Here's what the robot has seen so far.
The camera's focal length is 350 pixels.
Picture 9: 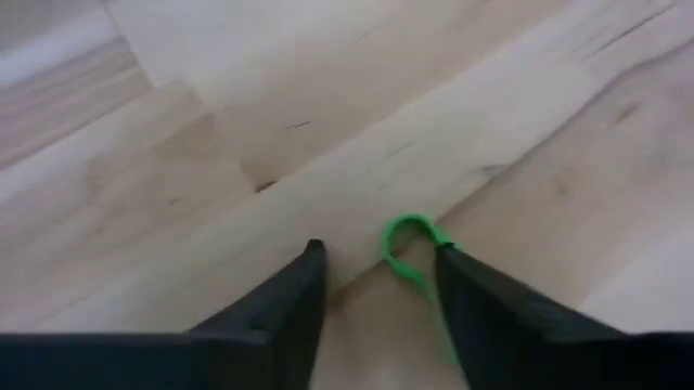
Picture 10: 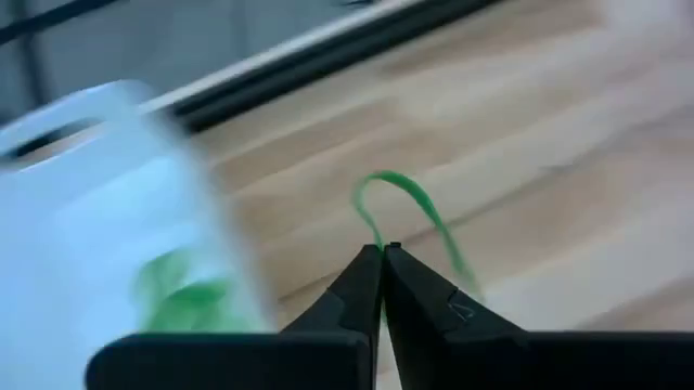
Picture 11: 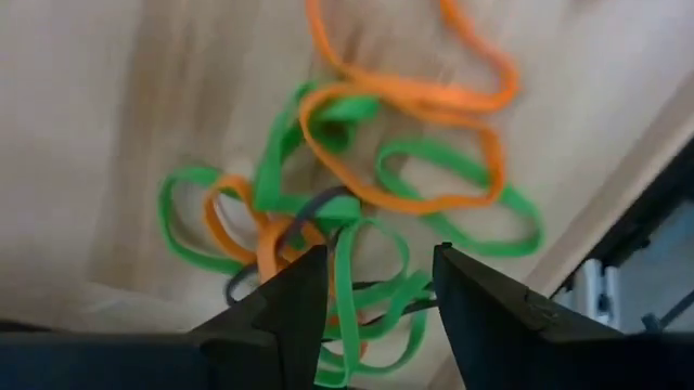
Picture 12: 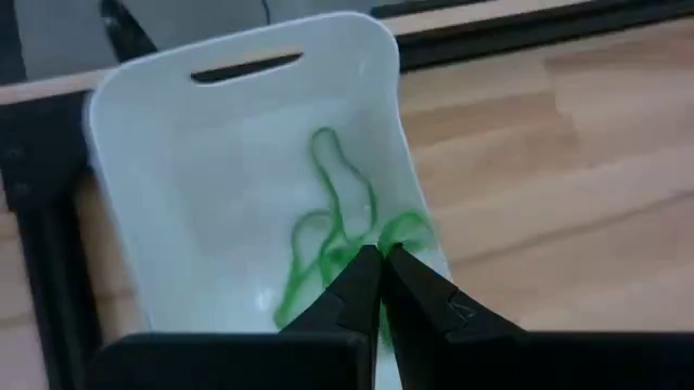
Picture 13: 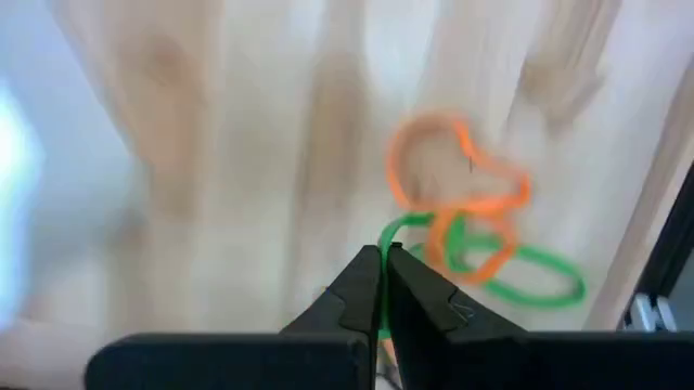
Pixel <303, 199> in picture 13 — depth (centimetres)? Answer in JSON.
{"result_cm": 16.5}

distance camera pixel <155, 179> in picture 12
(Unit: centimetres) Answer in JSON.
{"result_cm": 21.2}

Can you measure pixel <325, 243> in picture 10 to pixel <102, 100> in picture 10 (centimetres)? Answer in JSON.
{"result_cm": 15.4}

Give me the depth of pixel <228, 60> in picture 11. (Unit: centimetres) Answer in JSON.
{"result_cm": 10.3}

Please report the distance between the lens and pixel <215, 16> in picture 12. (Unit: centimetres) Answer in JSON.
{"result_cm": 23.1}

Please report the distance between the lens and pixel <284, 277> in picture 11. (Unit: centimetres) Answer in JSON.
{"result_cm": 8.2}

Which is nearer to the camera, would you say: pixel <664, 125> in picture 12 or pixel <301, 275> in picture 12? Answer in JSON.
{"result": "pixel <301, 275> in picture 12"}

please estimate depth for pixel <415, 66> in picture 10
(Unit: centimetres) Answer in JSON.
{"result_cm": 26.4}

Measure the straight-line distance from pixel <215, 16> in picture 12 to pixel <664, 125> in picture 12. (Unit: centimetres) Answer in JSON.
{"result_cm": 33.3}

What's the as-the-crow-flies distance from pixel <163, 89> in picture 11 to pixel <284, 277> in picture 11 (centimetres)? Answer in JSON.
{"result_cm": 6.9}

